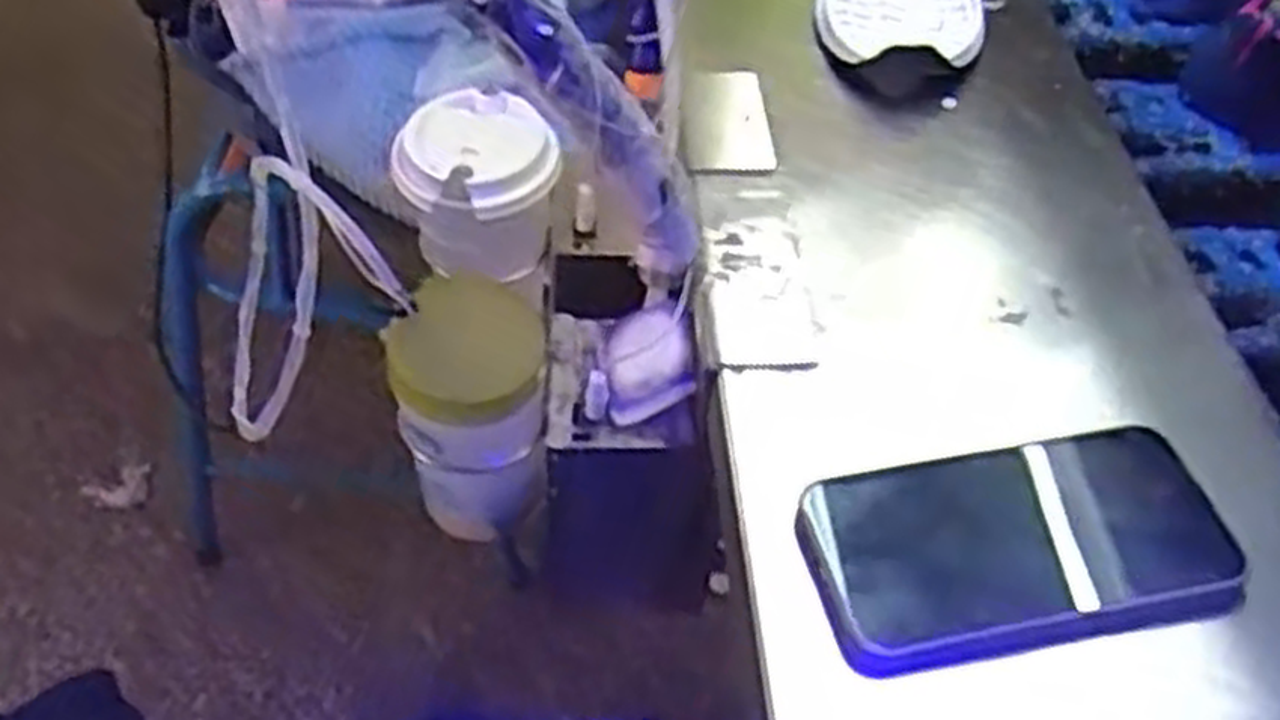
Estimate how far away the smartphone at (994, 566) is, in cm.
45.5
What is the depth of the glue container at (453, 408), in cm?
60.6
